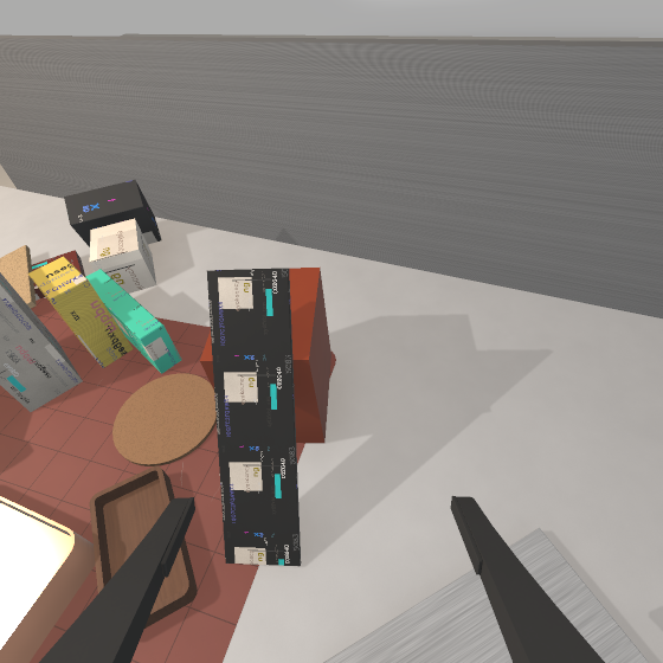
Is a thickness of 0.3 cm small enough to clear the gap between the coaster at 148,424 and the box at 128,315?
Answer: yes
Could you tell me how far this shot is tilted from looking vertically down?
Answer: 44 degrees
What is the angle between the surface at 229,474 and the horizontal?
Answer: 50 degrees
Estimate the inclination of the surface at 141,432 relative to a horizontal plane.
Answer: 0 degrees
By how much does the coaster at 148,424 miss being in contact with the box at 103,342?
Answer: 5.6 cm
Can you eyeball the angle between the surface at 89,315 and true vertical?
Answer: 0 degrees
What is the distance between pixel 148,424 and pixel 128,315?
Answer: 10.5 cm
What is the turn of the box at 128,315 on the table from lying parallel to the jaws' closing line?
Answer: 45 degrees
